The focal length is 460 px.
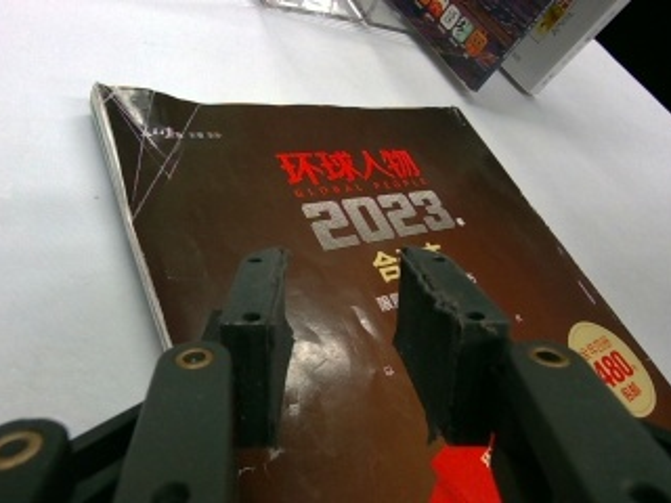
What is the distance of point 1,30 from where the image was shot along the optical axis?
0.565ft

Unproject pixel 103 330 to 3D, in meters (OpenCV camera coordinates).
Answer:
(-0.066, 0.023, 0.126)

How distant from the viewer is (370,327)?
0.163 m

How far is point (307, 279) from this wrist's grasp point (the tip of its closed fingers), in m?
0.050

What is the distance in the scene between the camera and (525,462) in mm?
65

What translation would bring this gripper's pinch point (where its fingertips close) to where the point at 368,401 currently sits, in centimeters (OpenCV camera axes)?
(0.8, 4.0, 3.2)

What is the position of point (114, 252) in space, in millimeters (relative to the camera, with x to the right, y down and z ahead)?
(-71, 0, 141)

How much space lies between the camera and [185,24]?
22.9cm

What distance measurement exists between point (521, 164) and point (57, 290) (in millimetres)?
271

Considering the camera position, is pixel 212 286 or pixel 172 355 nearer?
pixel 172 355

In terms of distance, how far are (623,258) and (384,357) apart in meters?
0.207

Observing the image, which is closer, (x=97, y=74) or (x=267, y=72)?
(x=97, y=74)

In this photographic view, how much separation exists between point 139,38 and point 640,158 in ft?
1.333

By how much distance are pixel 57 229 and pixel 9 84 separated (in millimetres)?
68

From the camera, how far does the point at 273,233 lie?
0.168 meters

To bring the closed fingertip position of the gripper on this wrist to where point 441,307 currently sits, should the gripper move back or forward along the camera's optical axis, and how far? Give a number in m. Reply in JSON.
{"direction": "back", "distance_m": 0.034}

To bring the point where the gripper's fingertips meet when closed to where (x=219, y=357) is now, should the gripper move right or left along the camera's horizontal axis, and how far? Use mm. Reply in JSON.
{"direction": "left", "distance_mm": 20}

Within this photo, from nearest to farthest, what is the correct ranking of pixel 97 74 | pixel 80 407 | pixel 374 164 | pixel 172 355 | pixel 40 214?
1. pixel 172 355
2. pixel 80 407
3. pixel 40 214
4. pixel 97 74
5. pixel 374 164

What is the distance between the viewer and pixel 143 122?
0.166 metres

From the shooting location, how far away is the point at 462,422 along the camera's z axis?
0.078 metres

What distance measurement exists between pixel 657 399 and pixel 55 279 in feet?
0.804

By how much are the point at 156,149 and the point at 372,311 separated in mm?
99

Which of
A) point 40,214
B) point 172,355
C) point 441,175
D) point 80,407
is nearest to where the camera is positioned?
point 172,355

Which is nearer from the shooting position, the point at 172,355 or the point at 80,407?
the point at 172,355

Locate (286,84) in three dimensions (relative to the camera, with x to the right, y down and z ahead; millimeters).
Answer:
(-26, -87, 236)

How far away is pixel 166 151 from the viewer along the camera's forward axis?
0.165 meters

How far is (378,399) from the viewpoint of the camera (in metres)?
0.148
